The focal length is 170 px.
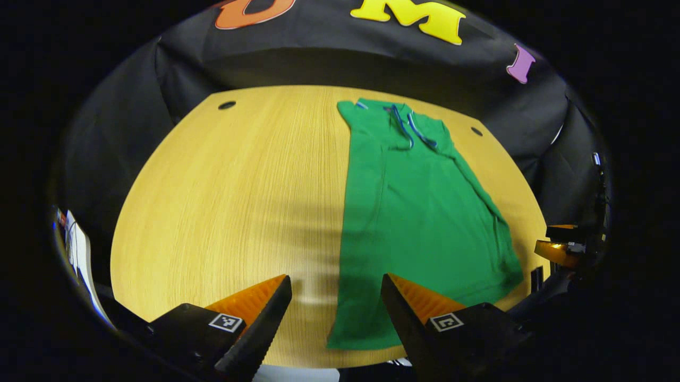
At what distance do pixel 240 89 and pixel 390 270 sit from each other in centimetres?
59.9

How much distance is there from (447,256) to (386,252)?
9.0 centimetres

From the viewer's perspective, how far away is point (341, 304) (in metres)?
0.138

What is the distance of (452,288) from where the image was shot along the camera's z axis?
147mm

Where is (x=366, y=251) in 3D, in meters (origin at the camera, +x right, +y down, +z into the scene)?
(0.030, 0.072, 0.172)

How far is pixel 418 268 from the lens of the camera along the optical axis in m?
0.164

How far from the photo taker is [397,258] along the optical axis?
17.0 centimetres

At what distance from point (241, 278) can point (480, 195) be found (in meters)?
0.390

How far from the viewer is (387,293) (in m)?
0.115

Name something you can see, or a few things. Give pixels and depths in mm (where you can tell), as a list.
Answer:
- green shirt (419, 212): 204 mm
- bench (212, 212)

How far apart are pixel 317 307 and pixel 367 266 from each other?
74 millimetres

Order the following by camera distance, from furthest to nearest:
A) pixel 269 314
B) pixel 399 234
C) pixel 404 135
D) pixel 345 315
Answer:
1. pixel 404 135
2. pixel 399 234
3. pixel 345 315
4. pixel 269 314

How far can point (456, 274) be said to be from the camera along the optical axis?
0.159 meters

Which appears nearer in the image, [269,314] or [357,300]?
[269,314]

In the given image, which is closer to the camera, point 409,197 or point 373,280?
point 373,280

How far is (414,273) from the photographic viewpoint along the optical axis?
16.0 cm

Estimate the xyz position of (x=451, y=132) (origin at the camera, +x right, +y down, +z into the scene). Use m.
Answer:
(0.287, -0.173, 0.337)

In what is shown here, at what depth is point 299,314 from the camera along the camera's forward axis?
0.127 metres
